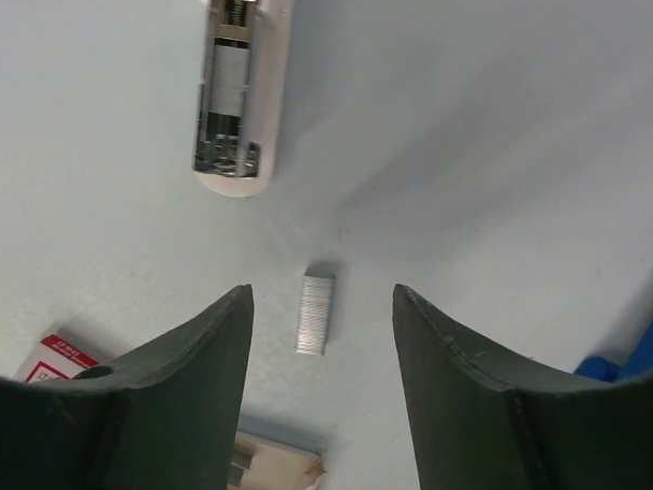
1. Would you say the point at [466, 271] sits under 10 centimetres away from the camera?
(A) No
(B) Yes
A
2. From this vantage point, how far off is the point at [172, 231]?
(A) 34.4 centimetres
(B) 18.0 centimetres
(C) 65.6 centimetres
B
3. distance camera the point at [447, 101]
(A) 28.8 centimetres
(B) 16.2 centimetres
B
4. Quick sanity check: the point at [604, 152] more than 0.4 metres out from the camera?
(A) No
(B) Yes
A
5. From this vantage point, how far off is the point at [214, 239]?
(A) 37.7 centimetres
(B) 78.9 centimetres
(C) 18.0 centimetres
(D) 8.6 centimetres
C
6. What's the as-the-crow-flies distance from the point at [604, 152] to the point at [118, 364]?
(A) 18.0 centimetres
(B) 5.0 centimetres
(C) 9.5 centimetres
A
